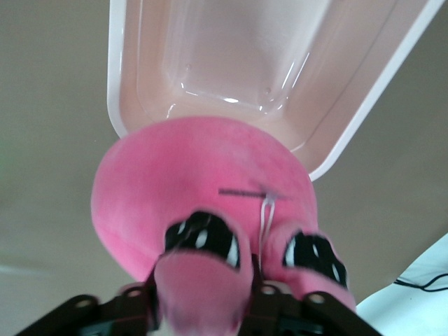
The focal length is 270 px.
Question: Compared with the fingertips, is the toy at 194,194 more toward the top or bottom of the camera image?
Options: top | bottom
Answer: top

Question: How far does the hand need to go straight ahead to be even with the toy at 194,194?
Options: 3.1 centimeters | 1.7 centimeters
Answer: 1.7 centimeters

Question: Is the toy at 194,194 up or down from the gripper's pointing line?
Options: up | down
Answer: up

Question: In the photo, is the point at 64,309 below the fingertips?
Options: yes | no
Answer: yes

